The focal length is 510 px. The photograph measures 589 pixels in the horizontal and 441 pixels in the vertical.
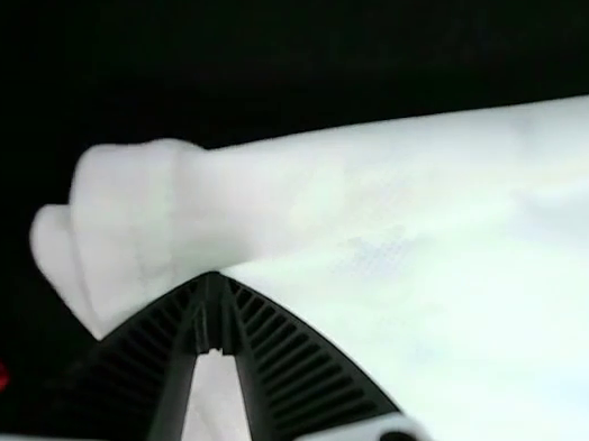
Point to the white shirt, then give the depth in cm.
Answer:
(418, 212), 14.1 cm

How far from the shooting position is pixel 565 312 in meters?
0.152

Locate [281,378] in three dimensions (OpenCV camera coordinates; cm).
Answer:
(-0.2, 2.9, 9.4)

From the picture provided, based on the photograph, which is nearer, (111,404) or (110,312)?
(111,404)

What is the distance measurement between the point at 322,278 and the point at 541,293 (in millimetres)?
63

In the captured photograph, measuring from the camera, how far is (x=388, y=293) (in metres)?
0.145

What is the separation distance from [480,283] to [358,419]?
0.248ft

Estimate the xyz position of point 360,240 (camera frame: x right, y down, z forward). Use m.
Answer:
(0.018, 0.005, 0.140)

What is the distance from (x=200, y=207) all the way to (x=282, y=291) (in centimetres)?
3.2

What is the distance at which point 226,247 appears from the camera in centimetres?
13.4

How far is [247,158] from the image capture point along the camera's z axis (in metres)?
0.130

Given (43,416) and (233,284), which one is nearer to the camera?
(43,416)

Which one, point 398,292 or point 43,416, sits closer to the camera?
point 43,416

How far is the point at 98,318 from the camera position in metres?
0.134

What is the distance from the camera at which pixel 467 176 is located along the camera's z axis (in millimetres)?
140

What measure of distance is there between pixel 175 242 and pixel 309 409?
0.061 meters

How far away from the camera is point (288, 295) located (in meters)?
0.138

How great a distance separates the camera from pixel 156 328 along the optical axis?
104mm
